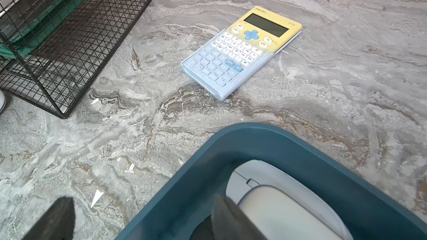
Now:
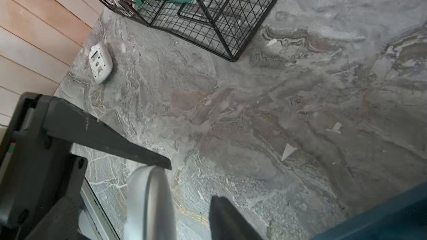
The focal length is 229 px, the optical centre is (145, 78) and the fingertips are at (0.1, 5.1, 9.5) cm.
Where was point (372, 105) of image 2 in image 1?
[152, 147]
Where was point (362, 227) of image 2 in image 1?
out of view
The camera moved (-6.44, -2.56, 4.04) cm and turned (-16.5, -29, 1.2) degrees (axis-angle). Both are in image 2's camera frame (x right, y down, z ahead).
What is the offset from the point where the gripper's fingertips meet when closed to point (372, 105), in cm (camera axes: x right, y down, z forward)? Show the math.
Same point in image 1: (152, 147)
Lens distortion: small
Without the rotation = (152, 147) rotated by (16.5, 29, -1.2) degrees = (279, 81)
Shift in x = 279 − 372 = -93 px
Pixels from centre = 279 − 145 = 134 px
Depth = (focal length × move right − pixels from centre × move ahead) ÷ shift = (229 × (-6.44) − 134 × 4.04) ÷ (-93) = (-1474.76 − 541.36) ÷ (-93) = -2016.12 ÷ (-93) = 21.7 cm
Right of the camera ≈ 21.6 cm
Down from the camera ≈ 2.4 cm
From the fingertips = (right, down, depth) − fingertips = (21.6, 2.4, 21.7) − (0.1, 5.1, 9.5) = (21.5, -2.7, 12.2) cm
Between the fingers? no
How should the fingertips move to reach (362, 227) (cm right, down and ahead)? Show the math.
Same point in image 1: out of view, so can't triangulate
Estimated depth ≈ 14.9 cm
Right of the camera ≈ 14.3 cm
Down from the camera ≈ 9.1 cm
From the fingertips = (right, down, depth) − fingertips = (14.3, 9.1, 14.9) − (0.1, 5.1, 9.5) = (14.2, 4.0, 5.4) cm
Between the fingers? no
